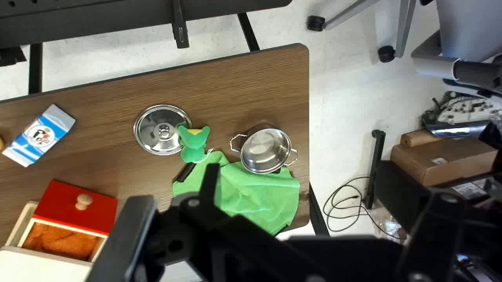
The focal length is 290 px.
(1) how long the blue-and-white carton in real life
(in mm)
Solution: about 101 millimetres
(2) Could you tell me the width of the blue-and-white carton (mm)?
Solution: about 43 millimetres
(3) What's the minimum gripper opening that fits around the round glossy lid (mm)?
Solution: about 75 millimetres
(4) Which has the larger depth value, the round glossy lid or the blue-and-white carton?
Solution: the round glossy lid
(5) For my depth test, please say which of the rumpled bright green cloth and the small green plush animal is the farther object.
Solution: the rumpled bright green cloth
